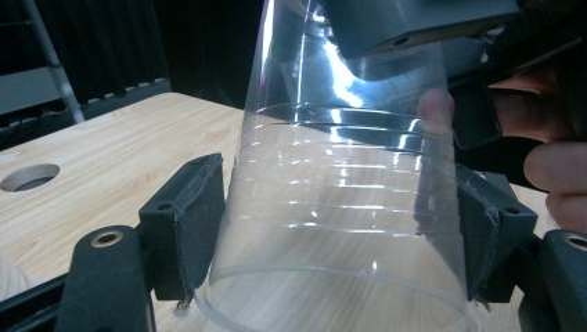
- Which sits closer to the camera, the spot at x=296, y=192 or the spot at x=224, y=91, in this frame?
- The spot at x=296, y=192.
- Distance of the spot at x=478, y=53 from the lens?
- Around 12.0 cm.
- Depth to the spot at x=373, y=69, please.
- Around 6.8 cm.
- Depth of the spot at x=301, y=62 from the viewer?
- Around 7.1 cm.
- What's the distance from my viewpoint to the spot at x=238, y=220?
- Around 7.1 cm.
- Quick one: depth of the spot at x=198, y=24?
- Around 125.5 cm.
